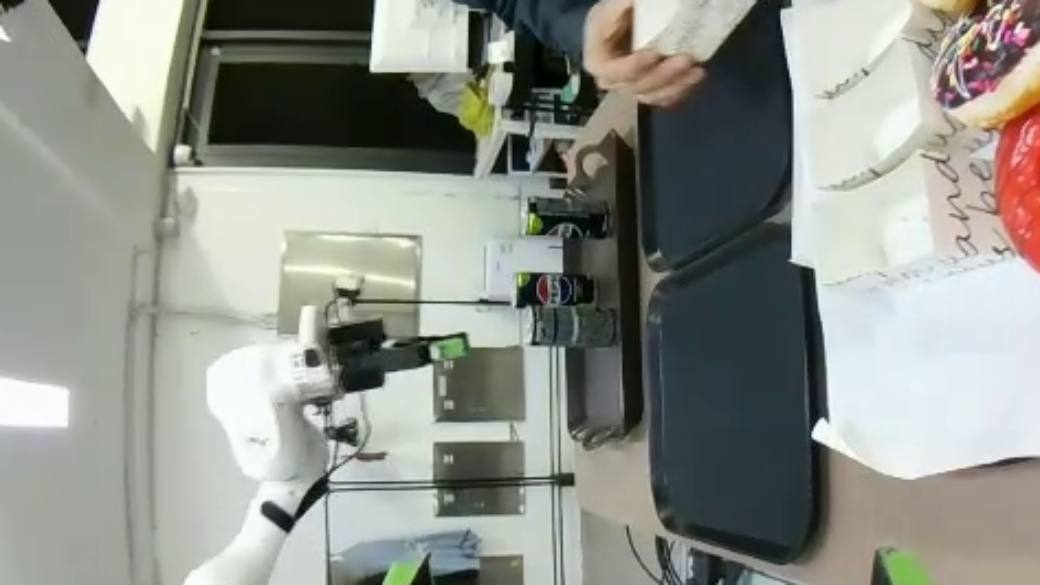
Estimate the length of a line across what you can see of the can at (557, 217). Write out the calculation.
Physical size ≈ 11.6 cm
Endpoints: (521, 215), (609, 220)
Size in the image = √((609 - 521)² + (220 - 215)²) = 88 px
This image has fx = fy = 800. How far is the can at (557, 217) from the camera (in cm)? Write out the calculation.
Depth = focal length · physical size / size in the image = 800 · 11.6 / 88 = 105.5 cm
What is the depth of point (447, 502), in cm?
351.3
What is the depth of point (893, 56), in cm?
38.0
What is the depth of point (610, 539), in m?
3.276
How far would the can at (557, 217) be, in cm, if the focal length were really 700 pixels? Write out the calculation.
Depth = focal length · physical size / size in the image = 700 · 11.6 / 88 = 92.3 cm
